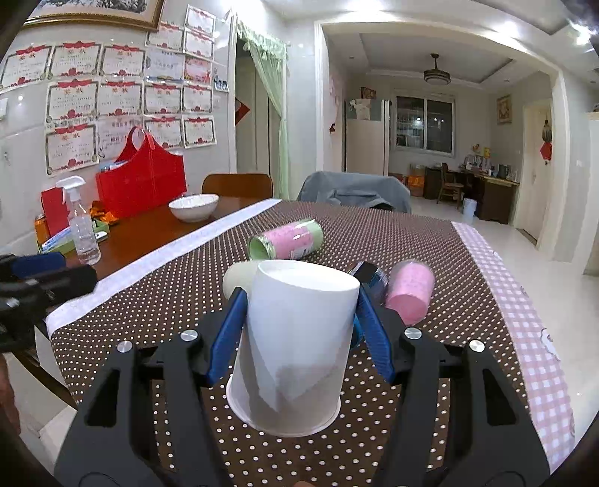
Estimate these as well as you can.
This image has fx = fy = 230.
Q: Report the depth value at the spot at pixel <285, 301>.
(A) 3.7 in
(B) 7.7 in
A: (A)
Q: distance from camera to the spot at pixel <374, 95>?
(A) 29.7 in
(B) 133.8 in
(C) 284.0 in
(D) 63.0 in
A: (B)
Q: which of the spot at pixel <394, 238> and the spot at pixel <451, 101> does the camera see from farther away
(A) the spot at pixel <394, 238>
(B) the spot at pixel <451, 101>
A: (B)
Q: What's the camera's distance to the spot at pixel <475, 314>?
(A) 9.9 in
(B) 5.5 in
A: (A)
